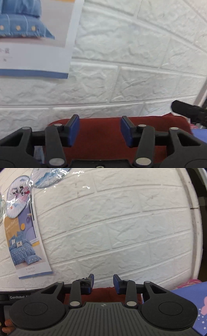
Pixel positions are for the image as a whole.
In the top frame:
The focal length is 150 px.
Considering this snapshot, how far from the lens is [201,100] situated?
20.20 inches

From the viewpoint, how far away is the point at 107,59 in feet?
0.78

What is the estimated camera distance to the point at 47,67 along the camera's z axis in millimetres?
190

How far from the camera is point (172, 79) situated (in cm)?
35.0

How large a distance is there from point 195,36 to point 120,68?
0.23 meters

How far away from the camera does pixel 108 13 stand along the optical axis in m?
0.19

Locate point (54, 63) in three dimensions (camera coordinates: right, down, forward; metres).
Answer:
(-0.068, -0.028, 0.193)

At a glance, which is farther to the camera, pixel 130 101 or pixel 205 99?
pixel 205 99

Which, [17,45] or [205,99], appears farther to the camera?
[205,99]

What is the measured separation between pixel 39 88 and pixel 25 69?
0.04 m

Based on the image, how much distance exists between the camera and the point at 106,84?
259 mm

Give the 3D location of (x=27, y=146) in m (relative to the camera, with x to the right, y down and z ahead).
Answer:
(-0.042, 0.035, 0.069)

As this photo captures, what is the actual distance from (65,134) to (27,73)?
0.401 feet

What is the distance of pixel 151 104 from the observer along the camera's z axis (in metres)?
0.35

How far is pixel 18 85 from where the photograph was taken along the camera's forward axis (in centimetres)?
18.5

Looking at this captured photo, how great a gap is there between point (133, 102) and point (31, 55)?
8.77 inches

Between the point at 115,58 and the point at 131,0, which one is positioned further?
the point at 115,58
